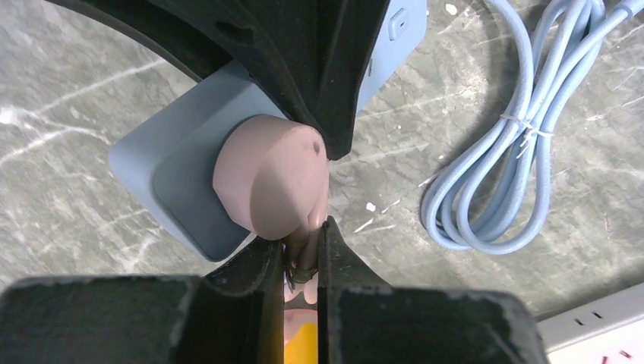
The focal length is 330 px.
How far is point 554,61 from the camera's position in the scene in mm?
195

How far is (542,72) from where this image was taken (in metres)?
0.199

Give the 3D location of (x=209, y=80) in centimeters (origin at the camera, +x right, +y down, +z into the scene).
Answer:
(-3.6, -3.3, 10.4)

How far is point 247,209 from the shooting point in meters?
0.088

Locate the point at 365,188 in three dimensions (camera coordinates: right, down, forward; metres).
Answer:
(0.032, 0.003, 0.239)

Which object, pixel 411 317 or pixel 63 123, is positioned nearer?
pixel 411 317

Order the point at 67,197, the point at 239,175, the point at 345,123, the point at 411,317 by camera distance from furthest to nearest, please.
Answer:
1. the point at 67,197
2. the point at 345,123
3. the point at 239,175
4. the point at 411,317

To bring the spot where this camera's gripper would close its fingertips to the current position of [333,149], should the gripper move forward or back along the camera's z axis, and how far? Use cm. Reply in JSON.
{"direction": "back", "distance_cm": 1.8}

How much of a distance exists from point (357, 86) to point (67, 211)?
0.261 m

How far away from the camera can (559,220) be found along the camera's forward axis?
0.769 ft

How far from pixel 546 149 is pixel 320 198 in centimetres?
16.8

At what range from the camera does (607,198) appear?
0.229 metres

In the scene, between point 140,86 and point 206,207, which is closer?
point 206,207

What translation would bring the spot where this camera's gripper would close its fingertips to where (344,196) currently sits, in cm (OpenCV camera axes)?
(2.3, -0.9, 9.2)

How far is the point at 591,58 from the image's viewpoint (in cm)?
20.0

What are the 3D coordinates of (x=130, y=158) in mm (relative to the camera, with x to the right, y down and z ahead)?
(-50, -7, 85)

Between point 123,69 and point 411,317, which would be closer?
point 411,317

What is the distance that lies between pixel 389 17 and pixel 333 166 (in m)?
0.118

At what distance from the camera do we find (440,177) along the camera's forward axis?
22.9 cm

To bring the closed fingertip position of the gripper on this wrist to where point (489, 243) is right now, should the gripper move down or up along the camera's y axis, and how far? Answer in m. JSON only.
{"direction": "down", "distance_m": 0.023}

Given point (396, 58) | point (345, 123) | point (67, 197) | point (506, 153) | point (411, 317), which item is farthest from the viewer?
point (67, 197)

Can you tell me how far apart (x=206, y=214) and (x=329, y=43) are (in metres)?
0.063

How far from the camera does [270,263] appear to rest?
90mm

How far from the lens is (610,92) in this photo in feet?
0.708

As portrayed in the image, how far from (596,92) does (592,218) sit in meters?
0.088

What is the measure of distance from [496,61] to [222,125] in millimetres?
203

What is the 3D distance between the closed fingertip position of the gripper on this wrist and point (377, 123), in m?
0.110
